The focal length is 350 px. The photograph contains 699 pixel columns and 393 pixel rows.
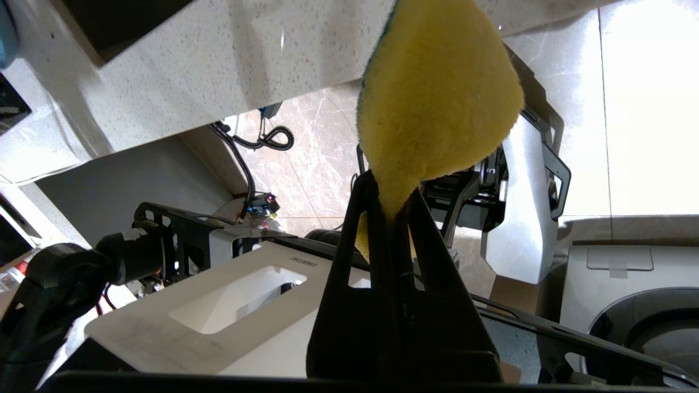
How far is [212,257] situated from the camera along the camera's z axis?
0.544 metres

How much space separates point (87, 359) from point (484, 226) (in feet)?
3.350

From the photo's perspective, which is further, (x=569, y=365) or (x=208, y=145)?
(x=208, y=145)

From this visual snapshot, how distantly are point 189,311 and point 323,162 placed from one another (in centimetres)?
113.5

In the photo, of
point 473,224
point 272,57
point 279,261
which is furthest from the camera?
point 473,224

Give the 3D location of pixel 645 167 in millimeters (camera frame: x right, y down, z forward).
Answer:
(761, -79, 902)

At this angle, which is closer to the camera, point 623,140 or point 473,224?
point 623,140

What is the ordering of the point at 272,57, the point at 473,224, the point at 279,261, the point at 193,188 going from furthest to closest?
the point at 193,188, the point at 473,224, the point at 279,261, the point at 272,57

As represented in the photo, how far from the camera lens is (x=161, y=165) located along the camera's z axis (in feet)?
4.881

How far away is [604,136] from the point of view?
35.22 inches

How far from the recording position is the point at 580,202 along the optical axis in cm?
103.2

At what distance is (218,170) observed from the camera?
178.9cm

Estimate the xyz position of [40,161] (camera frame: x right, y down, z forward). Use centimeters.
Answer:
(-64.0, -7.4, 71.3)

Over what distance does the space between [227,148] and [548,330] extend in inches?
62.82

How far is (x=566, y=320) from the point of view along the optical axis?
3.102 ft

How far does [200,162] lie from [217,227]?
1302 millimetres

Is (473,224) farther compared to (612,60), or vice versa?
(473,224)

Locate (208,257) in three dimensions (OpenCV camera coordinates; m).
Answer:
(-0.228, 0.095, 0.558)

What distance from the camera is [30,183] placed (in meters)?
0.937

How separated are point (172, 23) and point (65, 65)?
253 mm

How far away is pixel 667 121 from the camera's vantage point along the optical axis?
82.2 cm

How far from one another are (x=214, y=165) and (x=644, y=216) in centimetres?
173.1

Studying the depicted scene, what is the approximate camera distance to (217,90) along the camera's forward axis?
0.337 metres
